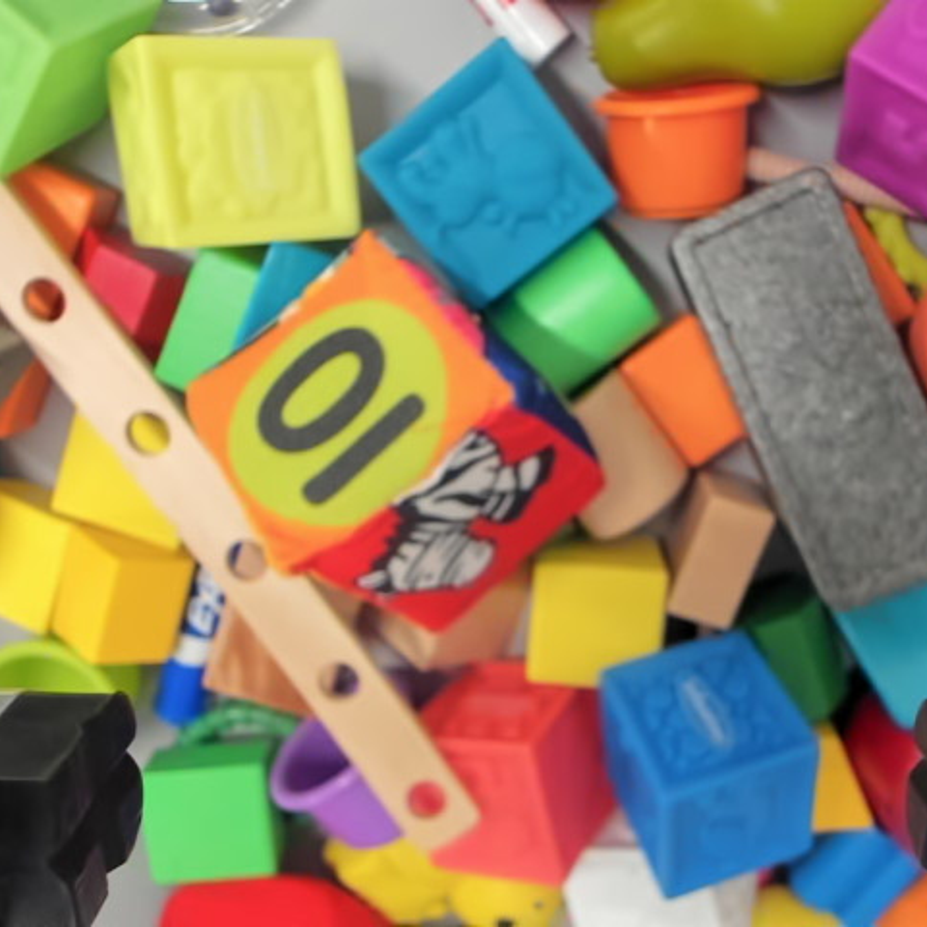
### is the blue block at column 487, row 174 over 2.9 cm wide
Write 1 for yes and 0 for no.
1

